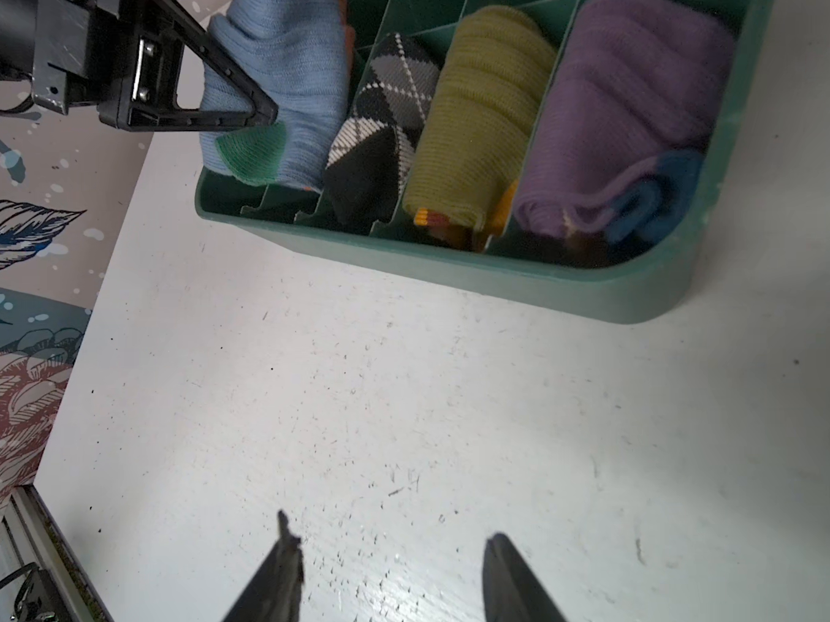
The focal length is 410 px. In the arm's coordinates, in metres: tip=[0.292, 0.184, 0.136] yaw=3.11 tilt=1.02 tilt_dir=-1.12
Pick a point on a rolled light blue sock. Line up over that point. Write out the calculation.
Rolled light blue sock: pixel (291, 71)
Where the gripper would land: (550, 525)
Error right in the image ≈ -0.078 m
Error up in the image ≈ 0.220 m
Image right, in the arm's axes = (cos(yaw), sin(yaw)) = (cos(3.11), sin(3.11)) = (-1.000, 0.032)
Image up, in the arm's axes = (-sin(yaw), cos(yaw)) = (-0.032, -1.000)
Move = error right · image right + error up · image up = -0.078 · (-1.000, 0.032) + 0.220 · (-0.032, -1.000) = (0.071, -0.222) m
Goal = tip + move = (0.292, 0.184) + (0.071, -0.222) = (0.363, -0.038) m
Length of the move = √(0.071² + (-0.222)²) = 0.233 m
Lined up before moving (within 0.02 m)? 0.233 ≥ 0.02, so no
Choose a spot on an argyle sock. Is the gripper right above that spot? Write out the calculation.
Argyle sock: pixel (392, 117)
Where the gripper would land: (550, 525)
Error right in the image ≈ -0.027 m
Error up in the image ≈ 0.175 m
Image right, in the arm's axes = (cos(yaw), sin(yaw)) = (cos(3.11), sin(3.11)) = (-1.000, 0.032)
Image up, in the arm's axes = (-sin(yaw), cos(yaw)) = (-0.032, -1.000)
Move = error right · image right + error up · image up = -0.027 · (-1.000, 0.032) + 0.175 · (-0.032, -1.000) = (0.021, -0.176) m
Goal = tip + move = (0.292, 0.184) + (0.021, -0.176) = (0.313, 0.008) m
Length of the move = √(0.021² + (-0.176)²) = 0.177 m
Lined up (within 0.02 m)? 0.177 ≥ 0.02, so no
